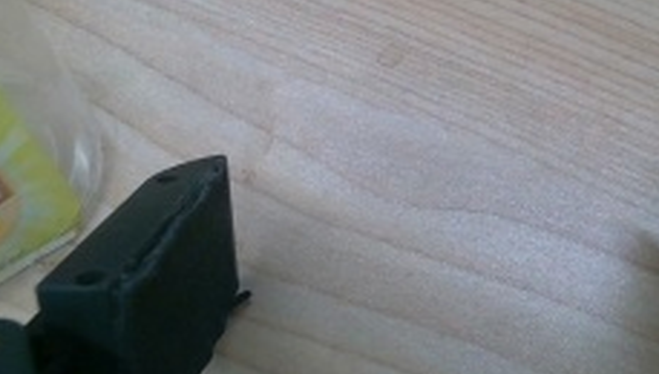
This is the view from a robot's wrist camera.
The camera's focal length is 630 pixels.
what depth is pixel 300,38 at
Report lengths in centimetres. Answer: 12.9 centimetres.
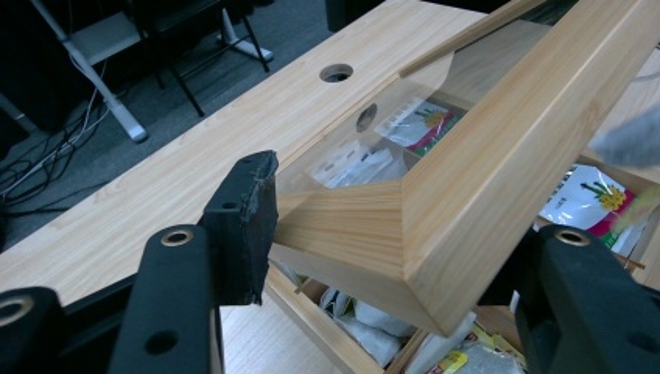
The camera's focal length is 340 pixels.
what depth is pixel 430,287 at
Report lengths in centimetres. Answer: 6.2 centimetres.
